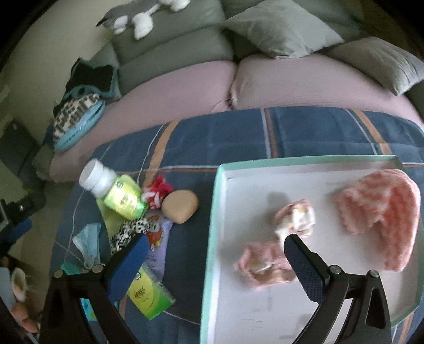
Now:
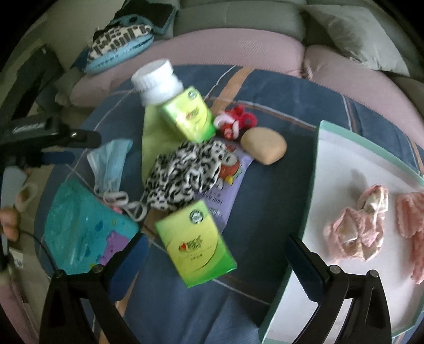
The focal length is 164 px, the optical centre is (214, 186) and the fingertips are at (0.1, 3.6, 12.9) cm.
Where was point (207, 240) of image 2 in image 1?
[147, 288]
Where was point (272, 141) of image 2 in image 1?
[180, 204]
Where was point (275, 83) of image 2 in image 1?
[193, 133]
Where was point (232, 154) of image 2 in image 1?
[157, 222]
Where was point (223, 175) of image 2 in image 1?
[153, 240]
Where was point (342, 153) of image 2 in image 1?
[255, 181]
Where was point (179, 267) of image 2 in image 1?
[138, 307]
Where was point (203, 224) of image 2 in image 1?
[142, 279]
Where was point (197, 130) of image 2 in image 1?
[131, 210]
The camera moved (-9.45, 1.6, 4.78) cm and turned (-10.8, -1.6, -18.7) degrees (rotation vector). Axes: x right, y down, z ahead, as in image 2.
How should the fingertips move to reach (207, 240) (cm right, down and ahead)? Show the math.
Same point in image 1: (147, 288)
Lens distortion: too large to triangulate
Estimated depth ≈ 11.8 cm
Right of the camera = (x − centre x) × depth ÷ focal length = (207 − 214) × 11.8 ÷ 164 = -0.5 cm
Down from the camera = (y − centre y) × depth ÷ focal length = (240 − 186) × 11.8 ÷ 164 = 3.9 cm
From the fingertips = (right, down, depth) − fingertips = (-0.5, 3.9, 11.8) − (0.1, 3.6, 12.9) = (-0.6, 0.3, -1.1) cm
Would the fingertips close on that exact spot? yes
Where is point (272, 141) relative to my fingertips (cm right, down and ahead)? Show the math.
Same point in image 1: (180, 204)
Lens distortion: small
Corrected for the turn = (180, 204) rotated by (10.8, 1.6, 18.7) degrees = (186, 162)
Parallax in x = 186 − 272 = -86 px
Pixels from centre = 186 − 214 = -28 px
Depth = (focal length × move right − pixels from centre × move ahead) ÷ parallax = (164 × (-9.45) − (-28) × 4.78) ÷ (-86) = (-1549.8 − (-133.84)) ÷ (-86) = -1415.96 ÷ (-86) = 16.5 cm
Right of the camera ≈ 6.3 cm
Down from the camera ≈ -4.9 cm
From the fingertips = (right, down, depth) − fingertips = (6.3, -4.9, 16.5) − (0.1, 3.6, 12.9) = (6.2, -8.5, 3.6) cm
Would the fingertips close on that exact spot? no
